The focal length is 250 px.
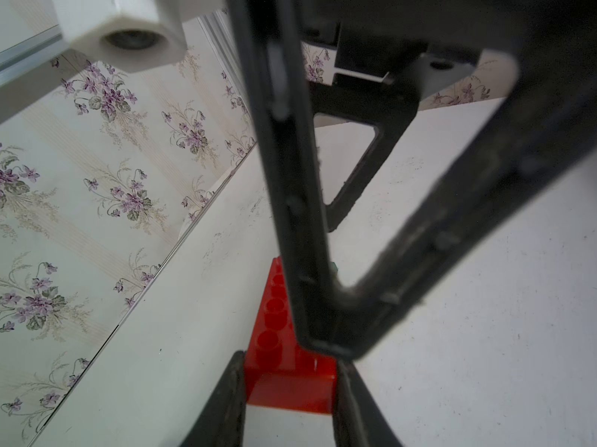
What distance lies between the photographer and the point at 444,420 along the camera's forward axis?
0.229 meters

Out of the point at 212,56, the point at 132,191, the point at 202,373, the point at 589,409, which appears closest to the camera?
the point at 589,409

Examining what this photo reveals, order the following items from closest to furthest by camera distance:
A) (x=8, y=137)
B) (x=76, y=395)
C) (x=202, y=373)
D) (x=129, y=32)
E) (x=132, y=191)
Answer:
1. (x=129, y=32)
2. (x=202, y=373)
3. (x=8, y=137)
4. (x=76, y=395)
5. (x=132, y=191)

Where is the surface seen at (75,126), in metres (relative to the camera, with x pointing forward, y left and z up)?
(0.458, 0.421, 0.171)

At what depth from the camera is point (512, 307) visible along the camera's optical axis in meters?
0.261

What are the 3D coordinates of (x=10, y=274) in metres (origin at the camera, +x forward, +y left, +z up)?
(0.402, 0.476, -0.079)

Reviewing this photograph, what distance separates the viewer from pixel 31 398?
423 millimetres

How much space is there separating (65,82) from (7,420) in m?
0.548

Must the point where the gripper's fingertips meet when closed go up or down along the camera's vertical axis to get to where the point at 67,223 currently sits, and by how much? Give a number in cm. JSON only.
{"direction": "up", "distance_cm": 4.9}

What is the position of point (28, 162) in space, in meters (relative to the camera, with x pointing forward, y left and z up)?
(0.411, 0.458, 0.096)

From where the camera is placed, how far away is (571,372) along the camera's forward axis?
0.714 ft

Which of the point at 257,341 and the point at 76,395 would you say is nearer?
the point at 257,341

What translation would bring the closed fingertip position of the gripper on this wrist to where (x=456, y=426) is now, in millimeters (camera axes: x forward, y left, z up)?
(128, -139, -116)

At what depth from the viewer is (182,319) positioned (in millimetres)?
434

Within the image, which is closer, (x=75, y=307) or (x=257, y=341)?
(x=257, y=341)

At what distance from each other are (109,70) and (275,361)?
2.128 feet

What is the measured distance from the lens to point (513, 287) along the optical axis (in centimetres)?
27.2

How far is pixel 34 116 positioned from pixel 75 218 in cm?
17.3

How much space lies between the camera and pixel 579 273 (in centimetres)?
25.6

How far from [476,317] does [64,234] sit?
65.2 centimetres

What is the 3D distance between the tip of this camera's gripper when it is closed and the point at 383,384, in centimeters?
21.8

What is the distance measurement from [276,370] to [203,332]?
36.6 centimetres

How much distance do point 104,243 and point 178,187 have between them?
0.199m

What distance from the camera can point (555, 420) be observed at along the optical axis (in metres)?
0.206

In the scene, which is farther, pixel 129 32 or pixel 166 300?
pixel 166 300

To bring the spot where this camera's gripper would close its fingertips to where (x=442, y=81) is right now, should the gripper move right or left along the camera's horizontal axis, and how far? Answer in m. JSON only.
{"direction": "right", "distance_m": 0.069}

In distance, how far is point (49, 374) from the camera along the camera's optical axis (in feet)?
1.446
